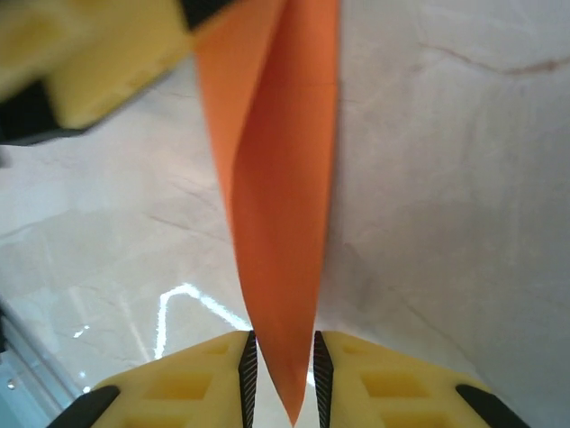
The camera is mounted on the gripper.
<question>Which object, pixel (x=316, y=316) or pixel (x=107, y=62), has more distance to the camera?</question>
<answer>pixel (x=316, y=316)</answer>
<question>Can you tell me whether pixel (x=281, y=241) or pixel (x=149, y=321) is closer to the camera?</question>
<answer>pixel (x=281, y=241)</answer>
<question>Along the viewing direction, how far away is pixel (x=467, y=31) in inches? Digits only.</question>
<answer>2.8</answer>
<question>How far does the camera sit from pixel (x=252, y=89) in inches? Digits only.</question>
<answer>4.0</answer>
